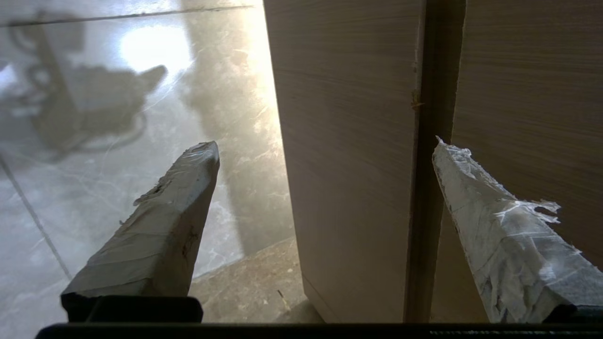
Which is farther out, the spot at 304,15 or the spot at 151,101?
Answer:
The spot at 151,101
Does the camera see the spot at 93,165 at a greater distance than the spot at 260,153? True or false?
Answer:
False
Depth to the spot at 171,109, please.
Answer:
600 mm
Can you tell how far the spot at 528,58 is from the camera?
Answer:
161 mm
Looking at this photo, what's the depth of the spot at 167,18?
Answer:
546 mm
